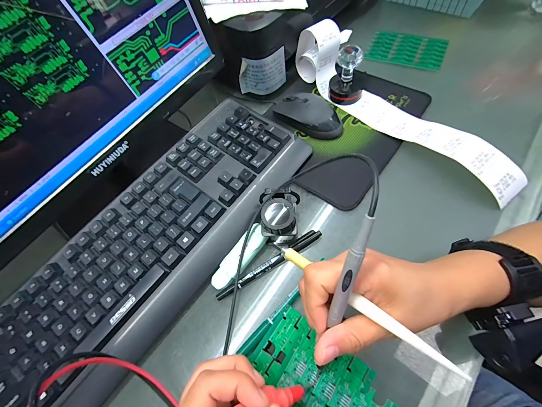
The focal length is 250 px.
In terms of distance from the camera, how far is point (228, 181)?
32.9 centimetres

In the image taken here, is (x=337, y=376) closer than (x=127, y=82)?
Yes

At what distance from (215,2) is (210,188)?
0.264 meters

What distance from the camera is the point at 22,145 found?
47.5 cm

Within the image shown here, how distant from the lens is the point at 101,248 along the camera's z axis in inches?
11.75

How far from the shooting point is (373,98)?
1.334 feet

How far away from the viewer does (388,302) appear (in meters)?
0.175

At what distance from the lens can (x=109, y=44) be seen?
0.273 m

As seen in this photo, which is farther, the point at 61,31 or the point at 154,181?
the point at 154,181

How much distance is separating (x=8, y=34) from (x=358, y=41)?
2.115 feet

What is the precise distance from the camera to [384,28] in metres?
0.581

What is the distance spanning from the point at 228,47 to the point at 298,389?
1.388ft

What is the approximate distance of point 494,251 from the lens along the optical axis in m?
0.218

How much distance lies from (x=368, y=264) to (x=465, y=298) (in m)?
0.084

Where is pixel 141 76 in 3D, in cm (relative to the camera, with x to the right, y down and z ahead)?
(-15.8, -15.5, 31.0)

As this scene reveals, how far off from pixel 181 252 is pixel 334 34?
392mm

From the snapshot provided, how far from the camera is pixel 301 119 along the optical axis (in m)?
0.373

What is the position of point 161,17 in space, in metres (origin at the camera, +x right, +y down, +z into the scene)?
(-0.130, -0.221, 0.301)

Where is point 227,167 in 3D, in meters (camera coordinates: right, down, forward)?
(-0.058, -0.048, 0.342)

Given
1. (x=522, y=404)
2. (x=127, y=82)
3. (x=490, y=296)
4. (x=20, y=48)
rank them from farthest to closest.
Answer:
(x=522, y=404) > (x=127, y=82) > (x=20, y=48) > (x=490, y=296)

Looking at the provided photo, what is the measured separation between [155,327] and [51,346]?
10.0 centimetres

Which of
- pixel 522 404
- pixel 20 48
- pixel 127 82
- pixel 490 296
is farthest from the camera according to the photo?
pixel 522 404

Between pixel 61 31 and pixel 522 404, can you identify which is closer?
pixel 61 31
